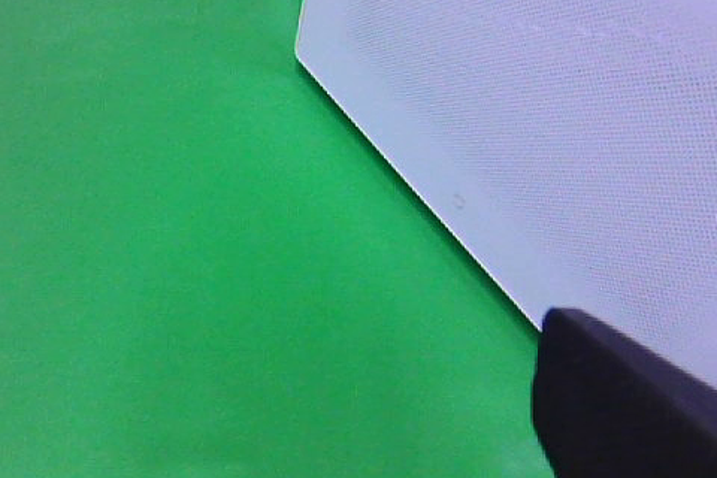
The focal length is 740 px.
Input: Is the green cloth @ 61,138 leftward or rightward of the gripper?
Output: left
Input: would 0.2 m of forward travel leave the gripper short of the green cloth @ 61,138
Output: Yes.
